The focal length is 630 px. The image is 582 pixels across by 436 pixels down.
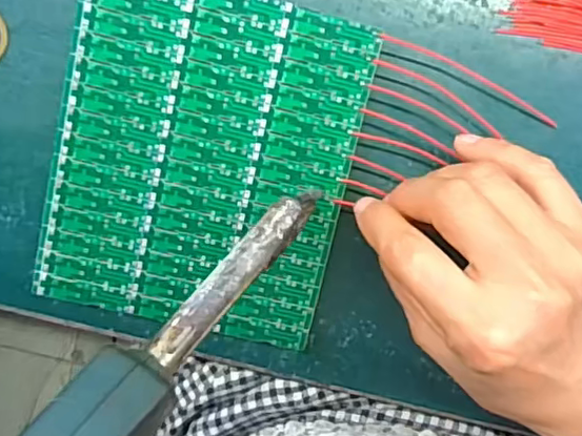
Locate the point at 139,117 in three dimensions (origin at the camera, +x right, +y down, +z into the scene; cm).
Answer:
(-6.4, -4.3, 28.3)

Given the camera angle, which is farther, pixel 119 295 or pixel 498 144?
pixel 119 295

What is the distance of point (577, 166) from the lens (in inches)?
11.58

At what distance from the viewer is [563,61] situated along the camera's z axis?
0.940ft

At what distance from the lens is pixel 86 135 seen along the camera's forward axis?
11.21 inches

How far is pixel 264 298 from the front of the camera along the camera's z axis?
29.4 centimetres

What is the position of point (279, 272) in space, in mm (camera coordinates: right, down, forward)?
(-5, 26, 292)

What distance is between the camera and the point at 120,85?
0.921 ft

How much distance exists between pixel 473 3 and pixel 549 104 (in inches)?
2.31

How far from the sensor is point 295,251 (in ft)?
0.952

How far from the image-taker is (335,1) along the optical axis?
0.285 meters

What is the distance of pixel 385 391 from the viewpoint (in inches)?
12.34

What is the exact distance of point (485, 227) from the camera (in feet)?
0.732

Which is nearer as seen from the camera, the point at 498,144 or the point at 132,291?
the point at 498,144

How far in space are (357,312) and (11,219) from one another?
0.168m

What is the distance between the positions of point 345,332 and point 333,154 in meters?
0.089

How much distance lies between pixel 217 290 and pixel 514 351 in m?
0.108

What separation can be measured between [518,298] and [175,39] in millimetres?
177

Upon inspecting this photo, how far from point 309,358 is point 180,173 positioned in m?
0.110

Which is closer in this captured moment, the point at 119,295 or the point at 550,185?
the point at 550,185

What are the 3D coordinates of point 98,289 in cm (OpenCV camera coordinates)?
(-8.7, 3.3, 29.5)
